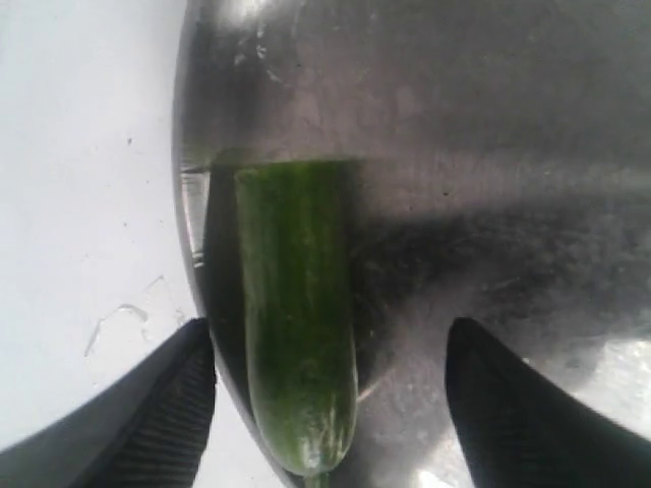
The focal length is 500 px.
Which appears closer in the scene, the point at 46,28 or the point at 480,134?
the point at 480,134

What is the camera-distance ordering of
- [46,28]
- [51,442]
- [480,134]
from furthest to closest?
[46,28]
[480,134]
[51,442]

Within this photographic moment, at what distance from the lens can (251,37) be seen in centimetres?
14.3

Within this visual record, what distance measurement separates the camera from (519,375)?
3.49 inches

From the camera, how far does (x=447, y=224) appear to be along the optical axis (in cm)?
13.0

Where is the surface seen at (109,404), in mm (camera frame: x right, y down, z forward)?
(-34, 29, 80)

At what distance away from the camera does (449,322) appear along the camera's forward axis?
134 mm

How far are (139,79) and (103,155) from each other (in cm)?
3.1

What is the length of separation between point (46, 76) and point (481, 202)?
0.153 m

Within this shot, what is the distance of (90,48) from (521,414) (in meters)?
0.165

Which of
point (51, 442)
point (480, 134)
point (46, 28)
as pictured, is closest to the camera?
point (51, 442)

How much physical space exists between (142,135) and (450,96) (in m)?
0.099

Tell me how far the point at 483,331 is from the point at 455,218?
0.033 m

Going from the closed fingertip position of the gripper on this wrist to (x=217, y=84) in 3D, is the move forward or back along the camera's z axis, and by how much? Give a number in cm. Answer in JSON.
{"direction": "forward", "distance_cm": 2.9}

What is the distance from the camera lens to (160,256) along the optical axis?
173 mm

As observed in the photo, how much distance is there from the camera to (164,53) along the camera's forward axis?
0.155 metres

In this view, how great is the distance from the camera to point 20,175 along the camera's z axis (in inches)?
7.47

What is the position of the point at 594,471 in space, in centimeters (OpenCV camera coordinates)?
(3.3, 3.0, 6.2)

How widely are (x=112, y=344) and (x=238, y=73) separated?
0.112 meters

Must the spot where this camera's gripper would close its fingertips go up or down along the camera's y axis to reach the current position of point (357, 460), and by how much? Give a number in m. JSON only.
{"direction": "down", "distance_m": 0.040}

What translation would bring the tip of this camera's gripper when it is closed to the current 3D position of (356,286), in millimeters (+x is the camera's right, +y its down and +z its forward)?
(8, -14, 22)

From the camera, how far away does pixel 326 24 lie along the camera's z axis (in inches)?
5.27

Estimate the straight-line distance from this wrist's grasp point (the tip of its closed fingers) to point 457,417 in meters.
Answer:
0.031

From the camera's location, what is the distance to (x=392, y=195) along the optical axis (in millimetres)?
134

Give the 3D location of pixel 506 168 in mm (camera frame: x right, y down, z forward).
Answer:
(44, -13, 122)

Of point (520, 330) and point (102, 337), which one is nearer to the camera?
point (520, 330)

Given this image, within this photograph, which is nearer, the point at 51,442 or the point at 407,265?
the point at 51,442
